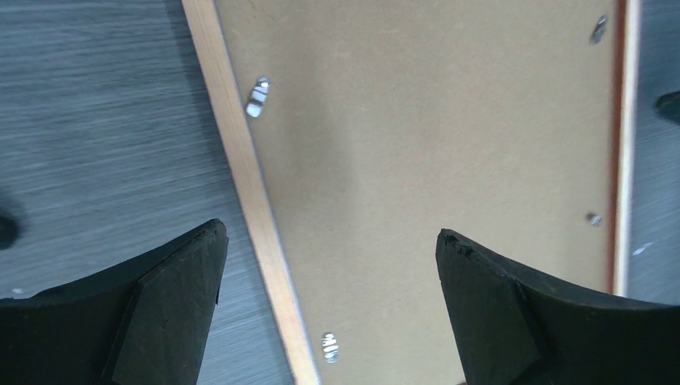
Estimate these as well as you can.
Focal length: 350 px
Measured left/right from the fingertips, the pale border strip at <240, 152> sits 5 cm to the left.
The estimated depth of the pale border strip at <240, 152> from the camera is 20 cm.
